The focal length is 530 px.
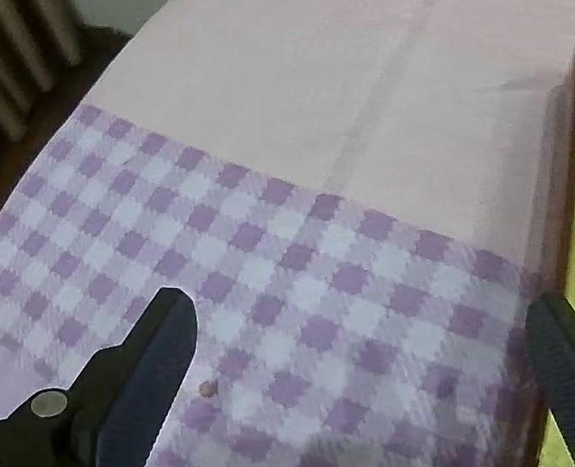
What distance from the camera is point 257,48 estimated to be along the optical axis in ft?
0.932

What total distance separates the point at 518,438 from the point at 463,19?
0.731 feet

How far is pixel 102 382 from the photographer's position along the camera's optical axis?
0.279 feet

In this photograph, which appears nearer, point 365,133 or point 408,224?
point 408,224

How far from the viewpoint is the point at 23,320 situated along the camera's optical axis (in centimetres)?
23.2

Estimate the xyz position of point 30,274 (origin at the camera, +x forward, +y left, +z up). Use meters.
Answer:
(0.242, 0.128, -0.024)

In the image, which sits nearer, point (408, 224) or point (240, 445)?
point (240, 445)

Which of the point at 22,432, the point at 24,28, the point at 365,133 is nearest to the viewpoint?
the point at 22,432

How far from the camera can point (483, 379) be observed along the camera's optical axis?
18.7 cm

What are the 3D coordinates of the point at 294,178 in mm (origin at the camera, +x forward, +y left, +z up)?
(241, -3, 25)

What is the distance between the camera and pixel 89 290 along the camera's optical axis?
0.769 feet

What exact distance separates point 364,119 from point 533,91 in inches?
3.50

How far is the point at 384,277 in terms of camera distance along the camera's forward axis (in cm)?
21.2

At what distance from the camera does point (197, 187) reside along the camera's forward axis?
0.248m

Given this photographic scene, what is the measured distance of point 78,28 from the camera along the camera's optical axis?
99.6 centimetres

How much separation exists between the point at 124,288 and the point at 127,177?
0.059m

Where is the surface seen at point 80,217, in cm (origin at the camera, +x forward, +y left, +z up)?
(25.3, 10.4, 0.5)

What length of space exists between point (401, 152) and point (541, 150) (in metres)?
0.067

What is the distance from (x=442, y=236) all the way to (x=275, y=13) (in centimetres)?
17.2

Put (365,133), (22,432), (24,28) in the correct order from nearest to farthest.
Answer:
(22,432) → (365,133) → (24,28)

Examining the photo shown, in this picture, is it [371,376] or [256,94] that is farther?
[256,94]

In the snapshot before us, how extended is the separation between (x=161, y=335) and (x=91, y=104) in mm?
226

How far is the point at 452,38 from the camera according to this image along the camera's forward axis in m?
0.265
